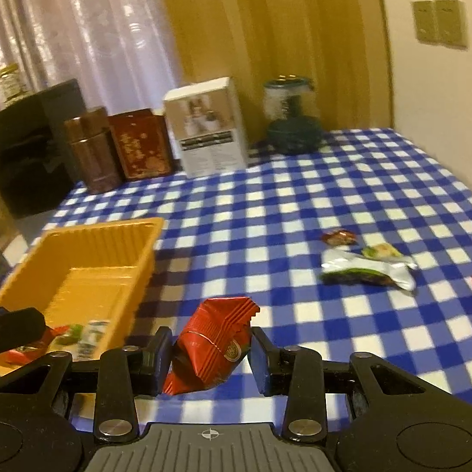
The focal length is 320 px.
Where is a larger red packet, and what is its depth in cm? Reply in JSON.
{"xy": [215, 342], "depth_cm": 12.2}
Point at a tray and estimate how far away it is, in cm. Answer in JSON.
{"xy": [141, 260], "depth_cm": 37.6}
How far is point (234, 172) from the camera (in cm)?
65.9
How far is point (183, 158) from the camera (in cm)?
66.7
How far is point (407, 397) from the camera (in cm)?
6.0
